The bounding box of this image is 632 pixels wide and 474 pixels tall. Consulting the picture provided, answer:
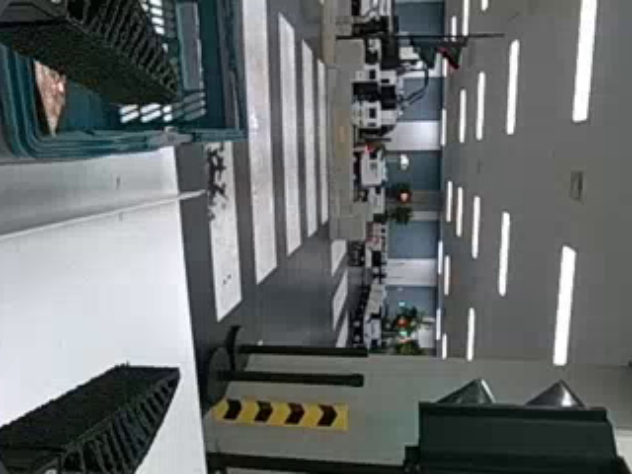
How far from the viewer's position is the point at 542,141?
15.453 feet

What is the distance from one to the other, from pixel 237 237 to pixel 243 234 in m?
0.115

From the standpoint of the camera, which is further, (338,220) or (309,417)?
(338,220)

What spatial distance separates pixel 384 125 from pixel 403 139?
1.811m

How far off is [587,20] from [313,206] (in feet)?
11.040

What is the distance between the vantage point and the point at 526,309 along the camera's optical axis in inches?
203.94

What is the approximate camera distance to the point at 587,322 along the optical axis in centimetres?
347.4

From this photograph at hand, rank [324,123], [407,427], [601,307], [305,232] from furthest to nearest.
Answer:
[324,123]
[305,232]
[601,307]
[407,427]

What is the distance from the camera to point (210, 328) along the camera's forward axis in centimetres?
255.4

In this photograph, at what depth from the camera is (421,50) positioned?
239.42 inches

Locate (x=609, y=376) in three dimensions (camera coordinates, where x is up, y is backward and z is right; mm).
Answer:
(-920, -2684, 1933)

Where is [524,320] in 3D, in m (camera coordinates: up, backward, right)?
(-1.060, -5.224, 2.627)

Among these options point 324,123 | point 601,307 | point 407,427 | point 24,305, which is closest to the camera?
point 24,305

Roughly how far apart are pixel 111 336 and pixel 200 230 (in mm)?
1930

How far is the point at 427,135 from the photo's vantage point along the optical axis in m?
11.327

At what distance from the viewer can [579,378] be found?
2672 mm

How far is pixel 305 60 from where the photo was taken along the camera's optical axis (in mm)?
4850

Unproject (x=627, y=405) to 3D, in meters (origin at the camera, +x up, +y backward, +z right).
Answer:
(-0.980, -2.347, 1.800)

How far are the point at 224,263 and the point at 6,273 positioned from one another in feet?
7.786

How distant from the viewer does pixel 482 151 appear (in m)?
8.029

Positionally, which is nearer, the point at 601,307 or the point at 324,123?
the point at 601,307

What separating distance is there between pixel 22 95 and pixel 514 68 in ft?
22.091

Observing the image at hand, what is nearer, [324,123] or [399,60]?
[324,123]
